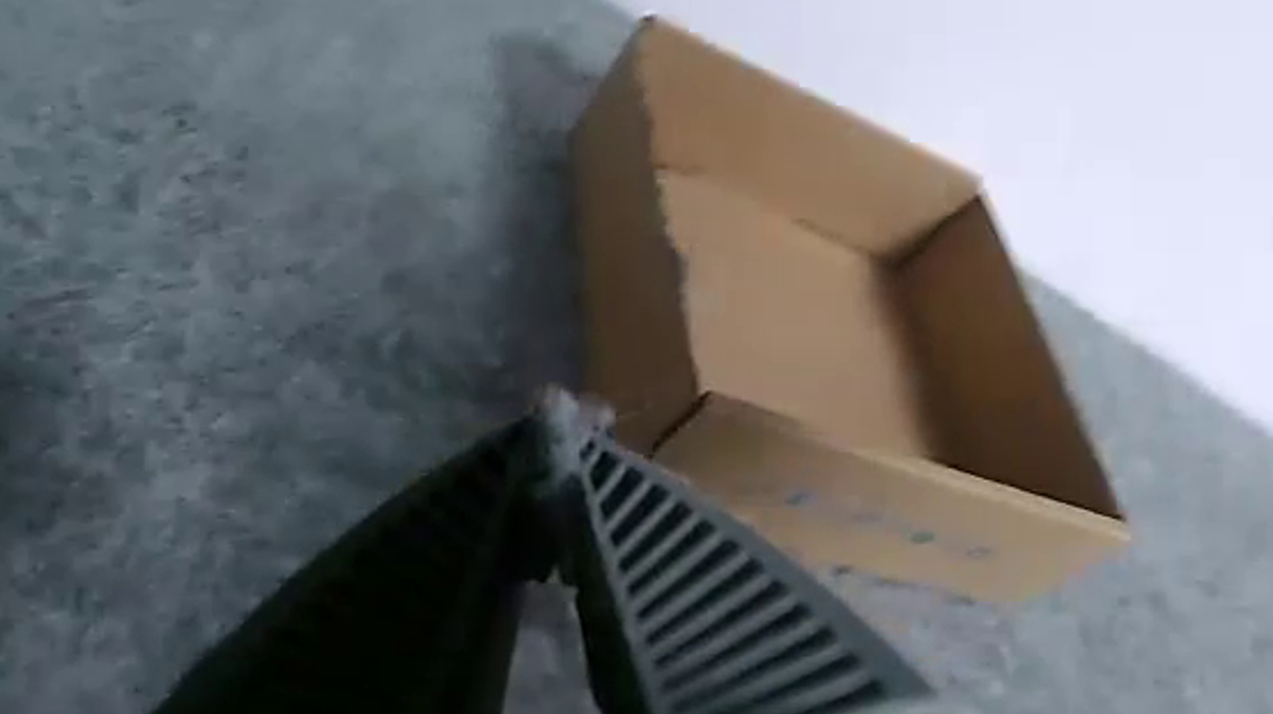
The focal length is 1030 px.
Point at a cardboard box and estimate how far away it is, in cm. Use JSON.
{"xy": [816, 340], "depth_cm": 35.2}
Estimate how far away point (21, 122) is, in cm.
23.1
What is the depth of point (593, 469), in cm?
12.1
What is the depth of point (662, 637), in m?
0.09
